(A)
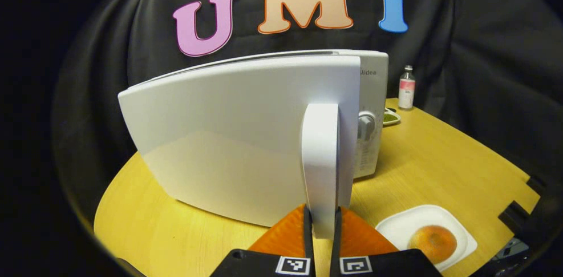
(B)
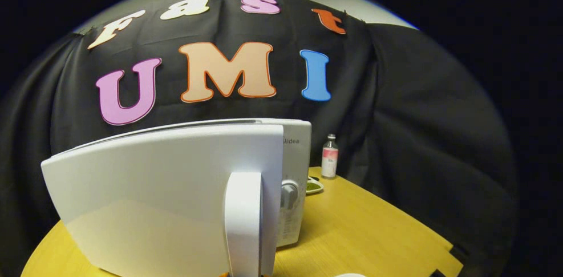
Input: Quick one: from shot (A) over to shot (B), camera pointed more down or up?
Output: Up.
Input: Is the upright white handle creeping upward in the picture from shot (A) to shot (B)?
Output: No.
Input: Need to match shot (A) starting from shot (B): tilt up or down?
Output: Down.
